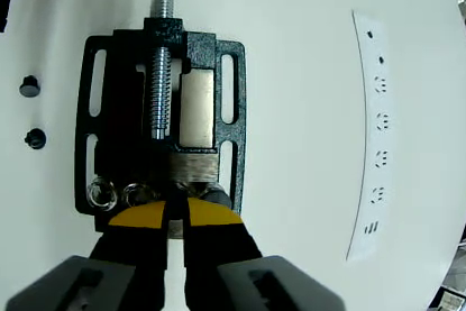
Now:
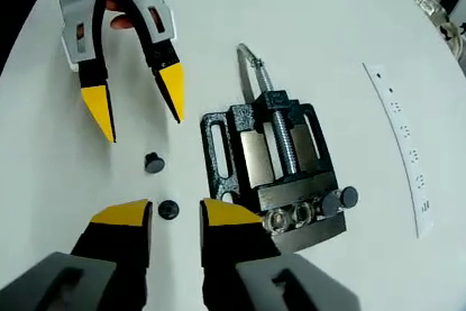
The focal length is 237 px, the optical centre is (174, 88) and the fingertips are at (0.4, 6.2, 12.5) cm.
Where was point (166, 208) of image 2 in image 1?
[31, 138]
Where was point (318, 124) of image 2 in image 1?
[242, 73]
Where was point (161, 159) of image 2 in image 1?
[37, 85]
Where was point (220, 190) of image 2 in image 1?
[86, 130]
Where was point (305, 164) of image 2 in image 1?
[186, 129]
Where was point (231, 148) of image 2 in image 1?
[108, 83]
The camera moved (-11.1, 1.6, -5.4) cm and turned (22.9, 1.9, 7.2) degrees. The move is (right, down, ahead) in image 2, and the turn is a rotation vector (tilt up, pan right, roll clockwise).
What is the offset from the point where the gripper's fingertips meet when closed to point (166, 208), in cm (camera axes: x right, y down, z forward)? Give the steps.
Same point in image 1: (31, 138)
Lens distortion: too large to triangulate
Depth: about 19.2 cm
Right of the camera: about -0.7 cm
Down from the camera: about 10.7 cm
Offset = (right, down, depth) - fingertips = (-0.7, 10.7, 19.2) - (0.4, 6.2, 12.5) = (-1.1, 4.5, 6.7) cm
Between the fingers? no
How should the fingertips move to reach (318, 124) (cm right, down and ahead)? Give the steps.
Same point in image 1: (242, 73)
Lens distortion: too large to triangulate
Depth: about 23.5 cm
Right of the camera: about 16.5 cm
Down from the camera: about 4.1 cm
Offset = (right, down, depth) - fingertips = (16.5, 4.1, 23.5) - (0.4, 6.2, 12.5) = (16.1, -2.1, 11.0) cm
Between the fingers? no
